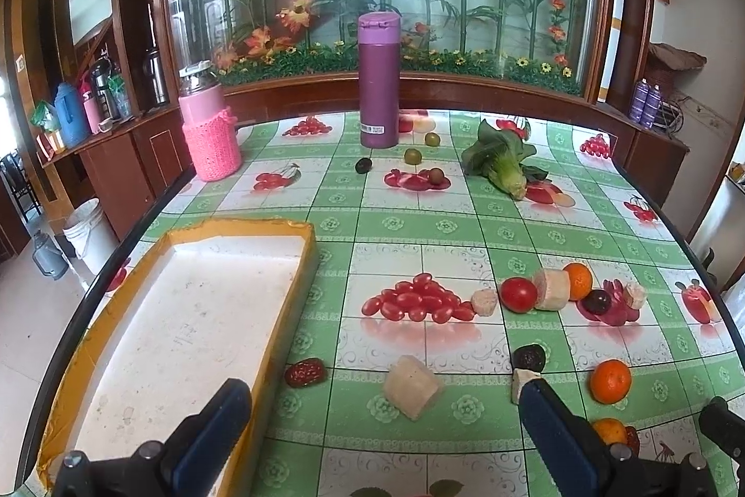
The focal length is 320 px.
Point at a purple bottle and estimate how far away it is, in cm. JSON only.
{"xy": [379, 29], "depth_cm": 33.7}
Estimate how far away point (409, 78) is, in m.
1.012
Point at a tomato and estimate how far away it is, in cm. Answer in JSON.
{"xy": [519, 294], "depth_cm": 24.7}
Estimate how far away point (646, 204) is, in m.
0.404
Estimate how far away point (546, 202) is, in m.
0.388
